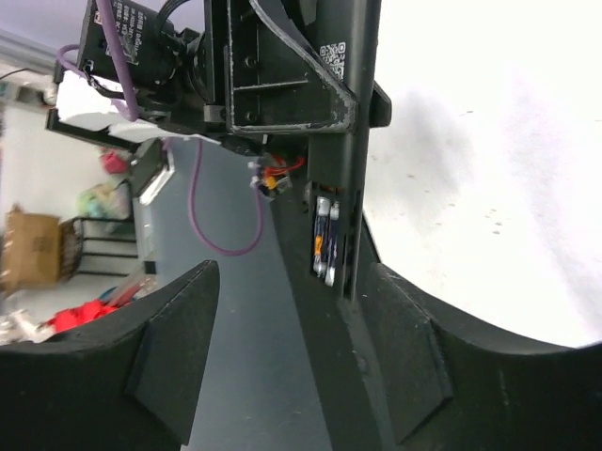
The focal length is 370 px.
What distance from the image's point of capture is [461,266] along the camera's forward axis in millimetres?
329

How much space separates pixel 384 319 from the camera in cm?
12.2

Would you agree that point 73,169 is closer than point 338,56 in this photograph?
No

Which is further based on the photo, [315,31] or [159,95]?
[159,95]

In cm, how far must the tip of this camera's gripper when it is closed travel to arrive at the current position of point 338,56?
10.2

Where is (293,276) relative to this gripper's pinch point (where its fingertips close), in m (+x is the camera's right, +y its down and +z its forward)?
(-0.005, 0.049, 0.331)

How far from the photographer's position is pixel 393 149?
0.395m

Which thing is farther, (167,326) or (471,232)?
(471,232)

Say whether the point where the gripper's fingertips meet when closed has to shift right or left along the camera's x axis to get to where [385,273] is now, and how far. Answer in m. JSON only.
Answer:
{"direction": "right", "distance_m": 0.032}

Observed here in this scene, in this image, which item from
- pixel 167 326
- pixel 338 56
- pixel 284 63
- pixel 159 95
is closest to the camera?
pixel 167 326

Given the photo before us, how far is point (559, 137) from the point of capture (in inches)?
11.25

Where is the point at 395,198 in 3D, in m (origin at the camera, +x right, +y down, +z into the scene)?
(0.101, -0.027, 0.386)

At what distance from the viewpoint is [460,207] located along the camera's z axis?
0.335m

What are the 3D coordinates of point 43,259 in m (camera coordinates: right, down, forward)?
(-1.382, 0.193, 1.983)

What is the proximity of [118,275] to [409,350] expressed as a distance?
7.843ft

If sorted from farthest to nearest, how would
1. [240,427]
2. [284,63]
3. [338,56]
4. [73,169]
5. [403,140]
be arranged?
[73,169] → [240,427] → [403,140] → [284,63] → [338,56]

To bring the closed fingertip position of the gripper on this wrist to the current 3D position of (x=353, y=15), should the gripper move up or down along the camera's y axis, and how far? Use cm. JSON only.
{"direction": "up", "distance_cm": 11.1}

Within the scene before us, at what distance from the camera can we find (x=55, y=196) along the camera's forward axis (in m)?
2.383

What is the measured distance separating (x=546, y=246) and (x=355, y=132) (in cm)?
20.8

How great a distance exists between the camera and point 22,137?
2.388 m

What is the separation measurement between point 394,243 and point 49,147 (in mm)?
2787

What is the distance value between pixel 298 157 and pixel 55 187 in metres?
2.497

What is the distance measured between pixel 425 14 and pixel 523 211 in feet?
0.764

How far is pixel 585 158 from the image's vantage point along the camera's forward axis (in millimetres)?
272

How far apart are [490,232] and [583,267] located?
6.9 cm

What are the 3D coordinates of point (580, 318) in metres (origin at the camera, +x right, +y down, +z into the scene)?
(0.203, 0.068, 0.264)

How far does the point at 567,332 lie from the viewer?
268 millimetres
